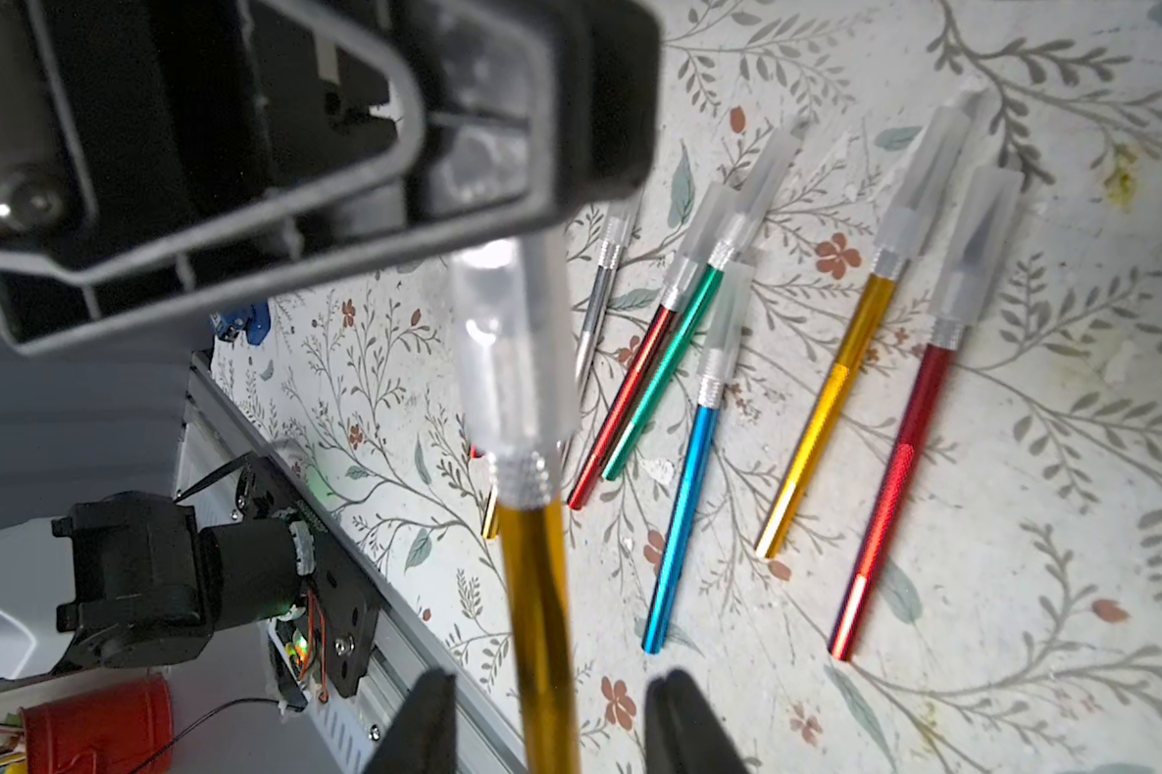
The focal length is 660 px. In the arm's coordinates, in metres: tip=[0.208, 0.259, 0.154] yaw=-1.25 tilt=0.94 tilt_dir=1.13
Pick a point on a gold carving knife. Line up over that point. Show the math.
Gold carving knife: at (540, 620)
Spot straight below the gripper: (564, 707)
Gap right in the picture ≈ 0.008 m (as if seen from straight overhead; perspective puts the point's pixel left of the landing spot)
Gap up in the picture ≈ 0.015 m
Picture right, in the arm's axes = (cos(yaw), sin(yaw)) = (cos(-1.25), sin(-1.25)) = (0.315, -0.949)
Picture up, in the arm's axes = (-sin(yaw), cos(yaw)) = (0.949, 0.315)
Move = gap right × picture right + gap up × picture up = 0.008 × (0.315, -0.949) + 0.015 × (0.949, 0.315) = (0.017, -0.003) m
Goal = tip + move = (0.208, 0.259) + (0.017, -0.003) = (0.225, 0.256) m
Distance to move = √(0.017² + (-0.003)²) = 0.017 m
Already lined up (within 0.02 m)? 0.017 < 0.02, so yes
